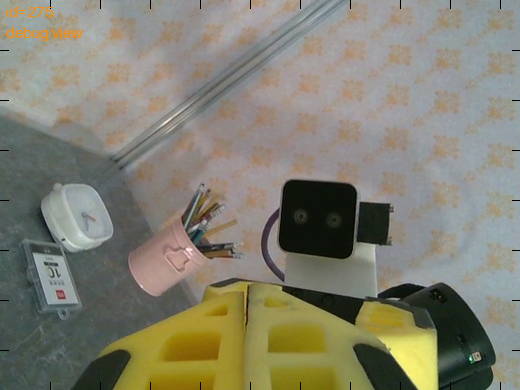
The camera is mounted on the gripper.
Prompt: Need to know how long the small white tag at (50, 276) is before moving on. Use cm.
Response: 9.7 centimeters

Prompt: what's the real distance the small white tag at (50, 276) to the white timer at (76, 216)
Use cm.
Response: 8.9 centimeters

